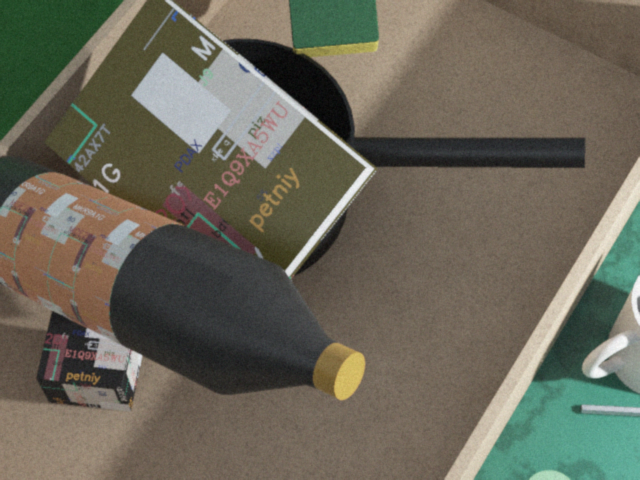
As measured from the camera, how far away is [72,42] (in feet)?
5.457

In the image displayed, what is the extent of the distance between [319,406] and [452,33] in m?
0.358

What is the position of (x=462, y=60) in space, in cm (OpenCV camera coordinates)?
(12.1, -15.3, 109.1)

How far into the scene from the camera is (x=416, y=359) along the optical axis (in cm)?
96.5

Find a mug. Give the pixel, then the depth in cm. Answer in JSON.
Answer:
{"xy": [623, 342], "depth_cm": 89.4}

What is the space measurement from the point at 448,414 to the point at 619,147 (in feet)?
0.904

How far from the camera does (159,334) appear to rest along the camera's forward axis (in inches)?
30.80

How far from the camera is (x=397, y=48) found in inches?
43.18

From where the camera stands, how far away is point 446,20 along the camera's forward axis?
111.0 centimetres

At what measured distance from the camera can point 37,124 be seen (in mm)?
934

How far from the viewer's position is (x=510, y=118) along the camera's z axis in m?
1.064

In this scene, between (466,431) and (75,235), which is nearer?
(75,235)

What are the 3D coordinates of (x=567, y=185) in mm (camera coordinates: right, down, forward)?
(200, -44, 1035)

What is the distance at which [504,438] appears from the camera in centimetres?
94.1

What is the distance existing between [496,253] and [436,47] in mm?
201

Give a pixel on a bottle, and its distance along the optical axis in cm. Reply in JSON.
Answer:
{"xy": [163, 288], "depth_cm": 78.1}

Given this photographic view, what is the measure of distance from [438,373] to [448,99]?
0.806 ft

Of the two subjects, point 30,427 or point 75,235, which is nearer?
point 75,235

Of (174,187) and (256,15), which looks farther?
(256,15)
